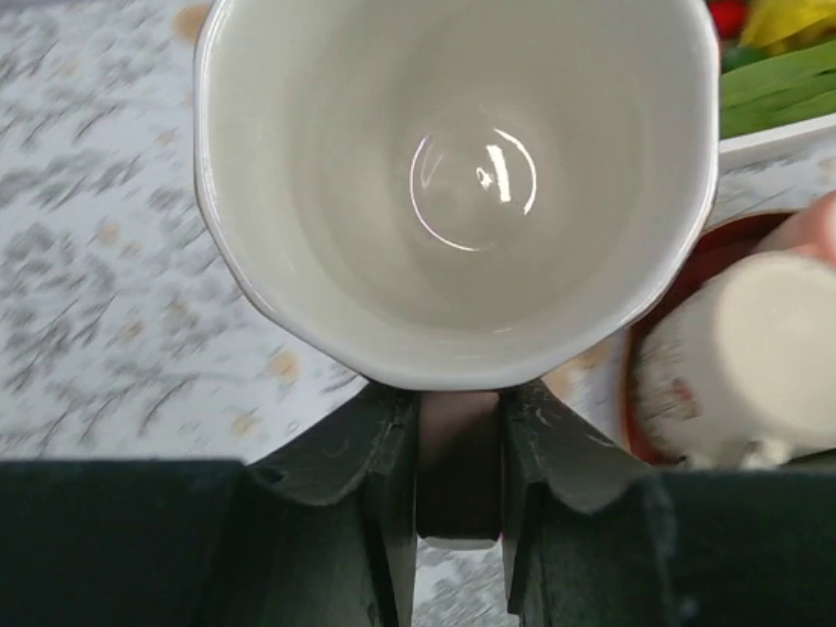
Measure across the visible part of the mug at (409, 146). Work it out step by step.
Actual size ≈ 7.9 cm
Edges: (195, 146), (716, 146)
Size in the image = 716 - 195 = 521 px
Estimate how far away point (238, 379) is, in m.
0.387
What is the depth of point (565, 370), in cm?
41.9
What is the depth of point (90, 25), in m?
0.467
